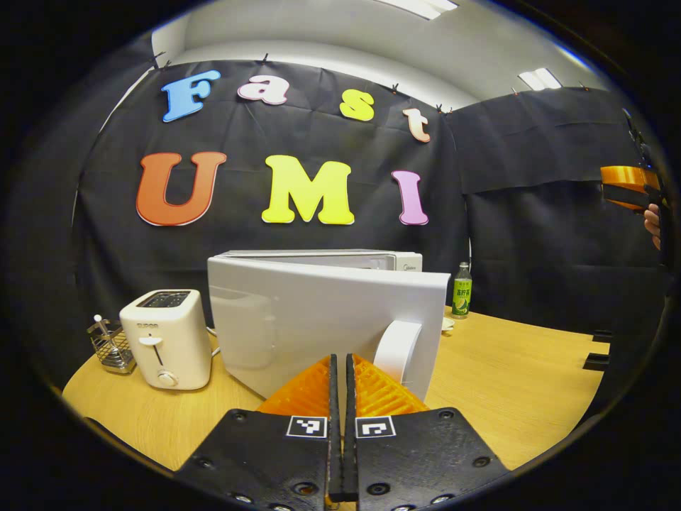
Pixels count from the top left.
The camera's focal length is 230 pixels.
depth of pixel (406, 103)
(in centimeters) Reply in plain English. The camera is separated from pixel (406, 103) by 100.4 centimeters.
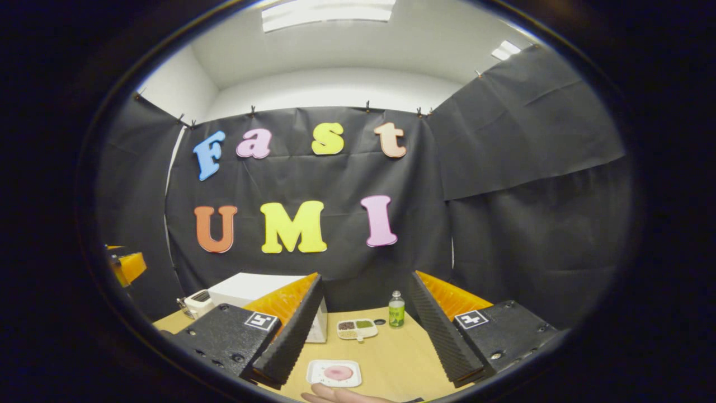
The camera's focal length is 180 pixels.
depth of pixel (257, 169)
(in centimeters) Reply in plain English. The camera is separated from pixel (257, 169) by 89.2 centimeters.
